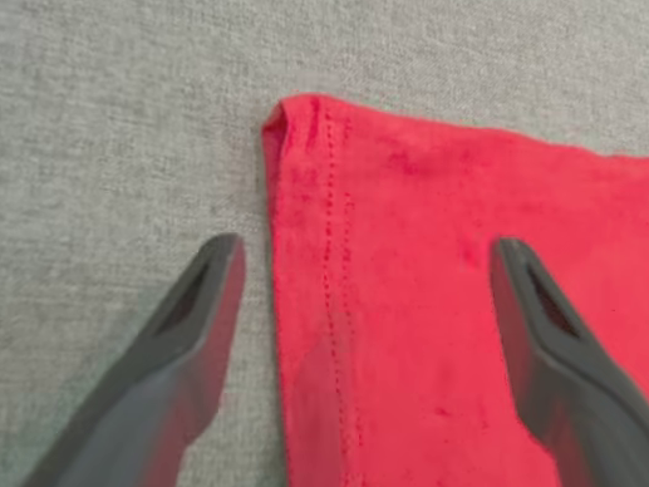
Query: Looking at this photo, what's the depth of the spot at (186, 175), in cm? Leave out the unit.
Result: 13.7
Query: Which is farther out, the spot at (23, 338) or the spot at (202, 294)?
Result: spot at (23, 338)
Query: What's the distance from my viewpoint to the spot at (304, 37), in cm? Leave out the unit.
Result: 16.2
Query: Can you tell if the spot at (83, 254) is more than 5 centimetres away from the camera? Yes or no?
Result: yes
Query: From this vantage point, how far off is the spot at (552, 393), in cm? Leave out the unit.
Result: 8.0
